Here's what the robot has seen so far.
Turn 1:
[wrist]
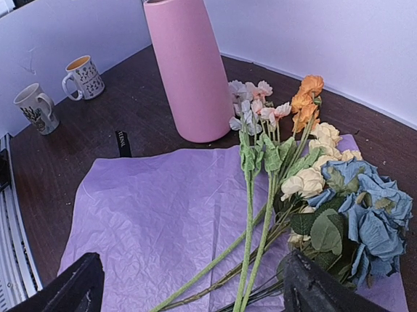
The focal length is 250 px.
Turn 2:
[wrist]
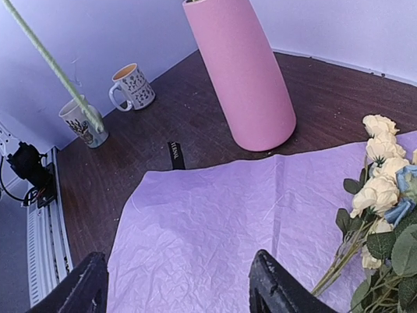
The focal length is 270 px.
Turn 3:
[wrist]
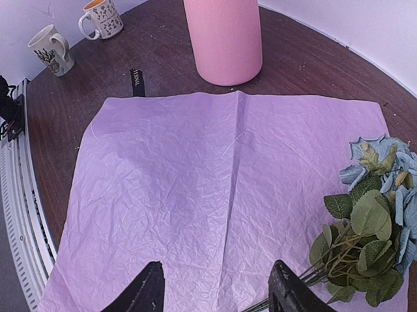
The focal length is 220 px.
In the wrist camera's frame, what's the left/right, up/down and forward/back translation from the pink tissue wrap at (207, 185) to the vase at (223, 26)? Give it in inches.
right 0.9; up 8.5; back 1.3

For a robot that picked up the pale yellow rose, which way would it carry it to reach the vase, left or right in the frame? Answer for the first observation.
left

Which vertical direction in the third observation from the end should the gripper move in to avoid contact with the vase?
down

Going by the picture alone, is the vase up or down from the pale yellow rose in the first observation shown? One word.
up

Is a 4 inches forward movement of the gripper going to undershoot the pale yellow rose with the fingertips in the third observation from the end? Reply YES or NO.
YES

